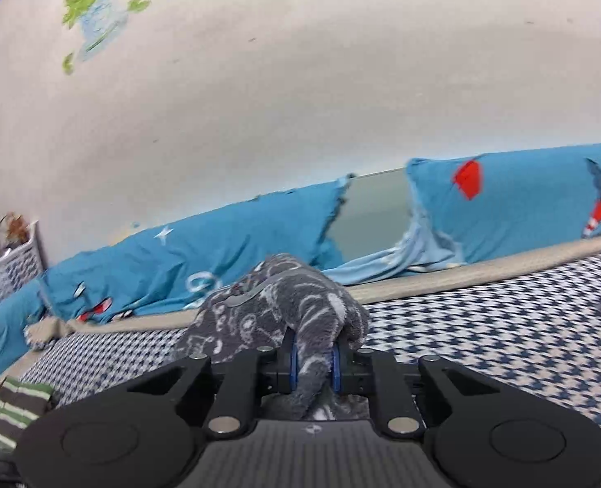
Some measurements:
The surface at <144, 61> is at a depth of 51.1 cm.
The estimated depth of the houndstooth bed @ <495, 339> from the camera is 28.0 cm.
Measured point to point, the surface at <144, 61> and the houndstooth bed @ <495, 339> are 78.0 cm apart.
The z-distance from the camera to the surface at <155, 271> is 55.0 cm.
